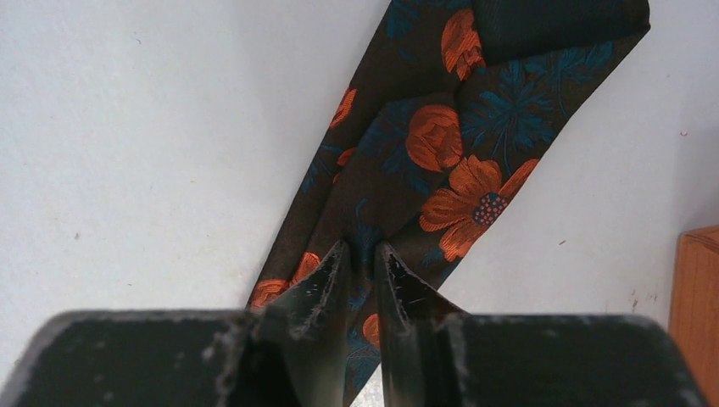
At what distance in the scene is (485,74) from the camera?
123mm

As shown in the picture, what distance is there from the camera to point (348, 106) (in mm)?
131

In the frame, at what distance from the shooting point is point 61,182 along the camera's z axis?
14.1 cm

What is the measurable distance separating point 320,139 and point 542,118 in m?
0.081

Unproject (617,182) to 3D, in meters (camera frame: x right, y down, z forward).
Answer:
(0.106, -0.009, 0.150)

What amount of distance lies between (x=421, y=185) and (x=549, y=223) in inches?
2.47

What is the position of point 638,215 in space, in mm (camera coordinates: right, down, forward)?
(119, 5, 156)

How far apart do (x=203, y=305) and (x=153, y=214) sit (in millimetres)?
47

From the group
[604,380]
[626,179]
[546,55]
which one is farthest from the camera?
[626,179]

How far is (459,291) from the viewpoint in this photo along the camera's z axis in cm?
16.7

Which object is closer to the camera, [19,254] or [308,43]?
[308,43]

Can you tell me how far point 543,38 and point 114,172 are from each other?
0.164 metres

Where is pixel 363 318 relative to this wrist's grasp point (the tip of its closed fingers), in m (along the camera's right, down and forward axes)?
(0.001, 0.032, 0.010)

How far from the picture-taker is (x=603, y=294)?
6.73 inches

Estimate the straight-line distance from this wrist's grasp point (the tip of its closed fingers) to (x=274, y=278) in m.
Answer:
0.040

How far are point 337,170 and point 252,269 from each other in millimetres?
59

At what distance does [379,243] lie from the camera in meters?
0.136

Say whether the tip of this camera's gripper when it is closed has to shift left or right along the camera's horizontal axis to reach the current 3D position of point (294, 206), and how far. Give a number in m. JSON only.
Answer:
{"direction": "left", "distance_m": 0.026}

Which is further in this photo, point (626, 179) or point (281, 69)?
point (626, 179)

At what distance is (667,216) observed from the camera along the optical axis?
15.7cm

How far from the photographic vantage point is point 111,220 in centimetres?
14.8

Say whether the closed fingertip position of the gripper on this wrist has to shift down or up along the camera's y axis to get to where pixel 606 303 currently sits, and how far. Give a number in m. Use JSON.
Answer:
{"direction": "down", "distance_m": 0.030}

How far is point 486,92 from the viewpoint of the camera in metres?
0.125

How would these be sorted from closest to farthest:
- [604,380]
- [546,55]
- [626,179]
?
[604,380]
[546,55]
[626,179]

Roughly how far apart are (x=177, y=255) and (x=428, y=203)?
107mm

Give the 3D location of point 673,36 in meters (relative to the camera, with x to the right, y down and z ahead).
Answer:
(0.112, -0.060, 0.130)

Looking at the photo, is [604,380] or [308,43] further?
[308,43]
